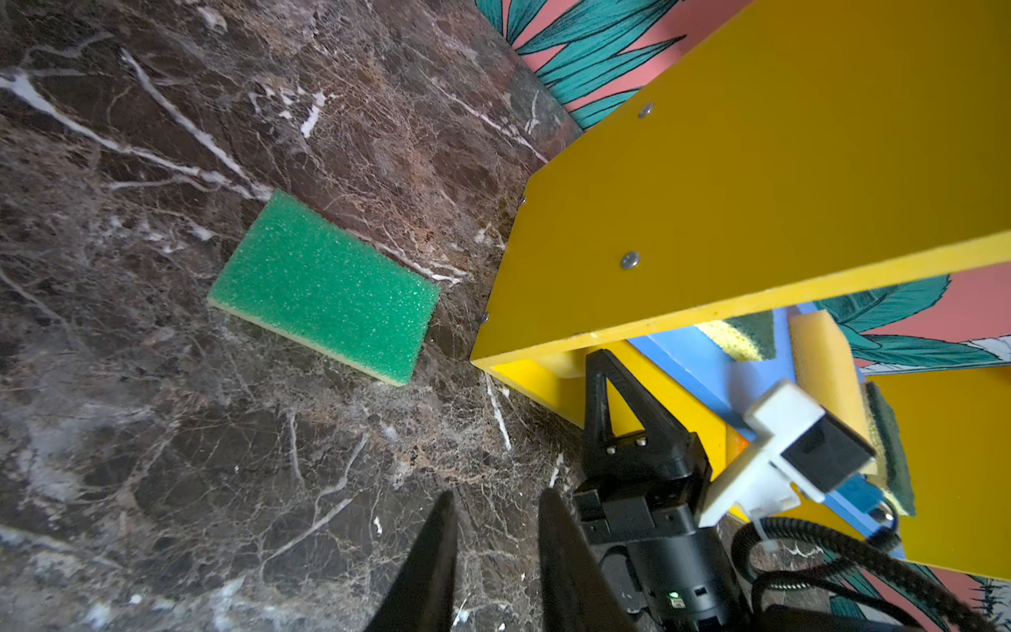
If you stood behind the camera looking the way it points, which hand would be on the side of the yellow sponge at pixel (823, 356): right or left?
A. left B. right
B
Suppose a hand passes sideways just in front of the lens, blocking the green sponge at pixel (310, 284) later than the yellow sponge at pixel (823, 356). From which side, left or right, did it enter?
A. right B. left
A
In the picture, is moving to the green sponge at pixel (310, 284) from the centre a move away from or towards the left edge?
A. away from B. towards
B
